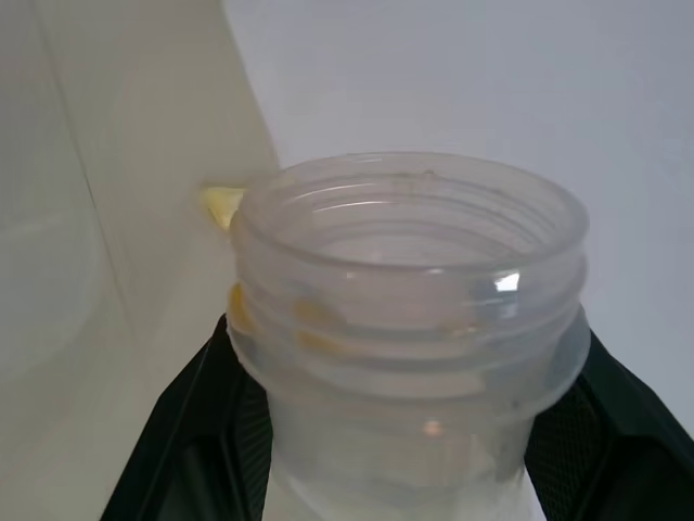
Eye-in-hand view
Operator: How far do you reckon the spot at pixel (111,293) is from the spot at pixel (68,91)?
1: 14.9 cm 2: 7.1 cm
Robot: 1
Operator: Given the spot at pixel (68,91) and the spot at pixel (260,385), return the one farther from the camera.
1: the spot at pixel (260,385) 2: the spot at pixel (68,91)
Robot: 2
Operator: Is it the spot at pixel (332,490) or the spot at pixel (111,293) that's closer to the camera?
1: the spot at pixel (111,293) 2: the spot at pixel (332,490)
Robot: 2
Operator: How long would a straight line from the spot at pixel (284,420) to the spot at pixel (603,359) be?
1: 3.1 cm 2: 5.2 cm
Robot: 2
